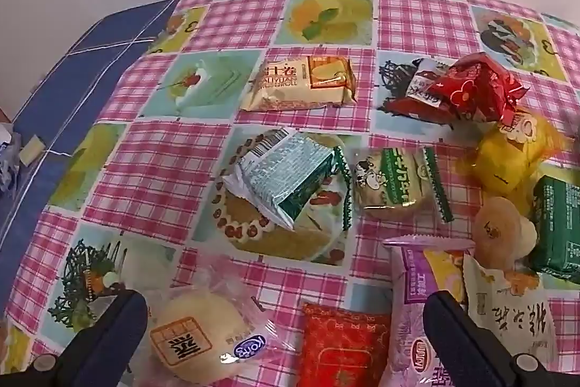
Moving the teal-and-silver foil pack near (285, 175) toward the lilac plastic pouch: is that a move to the left or to the right in this view?
right
Should the teal-and-silver foil pack near (285, 175) go down or up in the frame in order to reach the beige rectangular biscuit pack near (306, 84)?
up
The teal-and-silver foil pack near (285, 175) is the target. Does the lilac plastic pouch need to go farther from the camera or closer to it to reach it? Answer with one word.
farther
